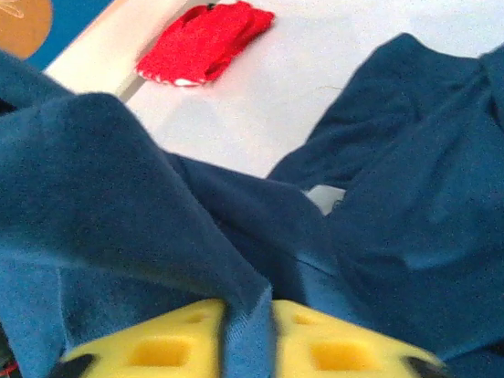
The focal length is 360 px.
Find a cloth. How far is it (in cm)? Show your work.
Location: (194, 51)
Opposite edges: (161, 83), (245, 1)
Span in the image = sqrt((245 - 161)^2 + (83 - 1)^2) = 117 px
Physical span: about 20.4 cm
Distance from the camera = focal length * physical span / span in the image = 360 * 20.4 / 117 = 62.8 cm
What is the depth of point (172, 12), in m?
0.77
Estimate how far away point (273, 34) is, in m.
0.58
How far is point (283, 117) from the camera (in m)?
0.45
